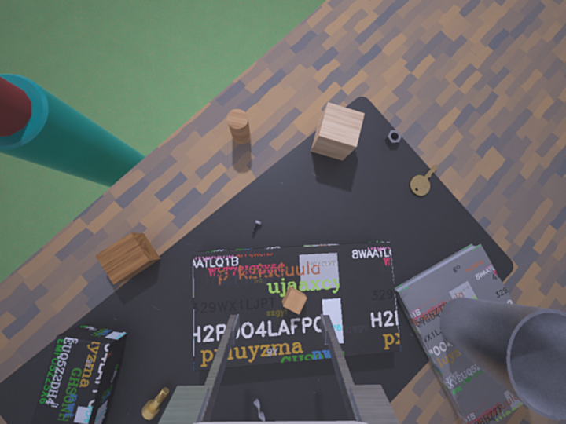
Prompt: Taking depth into account, what's the distance between the box at (277,329) and the cube at (294,300)?
(A) 2.9cm
(B) 6.0cm
(C) 4.2cm
Response: (C) 4.2cm

Prompt: Give the depth of the cylinder at (239,126) relative to the camera.
(A) 8.9cm
(B) 14.6cm
(C) 24.1cm
Response: (C) 24.1cm

Prompt: Please report the distance between the lens and the point at (189,258).
(A) 37.3cm
(B) 53.3cm
(C) 76.0cm
(D) 26.1cm
Response: (D) 26.1cm

Prompt: I want the one farther from the camera, the cube at (294,300) or the bolt at (257,224).
(A) the bolt
(B) the cube
Response: (A) the bolt

Prompt: Ranking the point at (205,23) and the box at (277,329) by distance from the camera, which comes out farther?
(A) the point at (205,23)
(B) the box at (277,329)
Response: (A) the point at (205,23)

Prompt: If I'm looking through this camera, how far away is the cup at (529,353)?
(A) 10.9cm
(B) 45.8cm
(C) 22.3cm
Response: (C) 22.3cm

